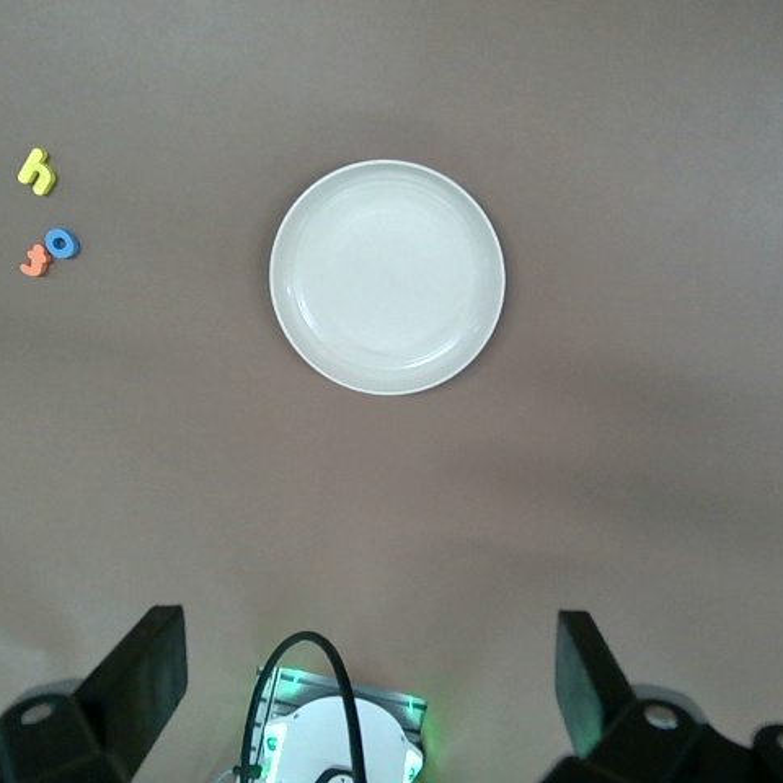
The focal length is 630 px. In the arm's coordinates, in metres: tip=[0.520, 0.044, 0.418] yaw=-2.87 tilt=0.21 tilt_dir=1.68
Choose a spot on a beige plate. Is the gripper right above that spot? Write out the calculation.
Beige plate: at (387, 279)
Where the gripper would land: (416, 312)
Error right in the image ≈ -0.024 m
Error up in the image ≈ 0.029 m
Image right, in the arm's axes = (cos(yaw), sin(yaw)) = (cos(-2.87), sin(-2.87)) = (-0.963, -0.268)
Image up, in the arm's axes = (-sin(yaw), cos(yaw)) = (0.268, -0.963)
Move = error right × image right + error up × image up = -0.024 × (-0.963, -0.268) + 0.029 × (0.268, -0.963) = (0.031, -0.021) m
Goal = tip + move = (0.520, 0.044) + (0.031, -0.021) = (0.551, 0.023) m
Length of the move = √(0.031² + (-0.021)²) = 0.037 m
Lined up (within 0.02 m)? 0.037 ≥ 0.02, so no
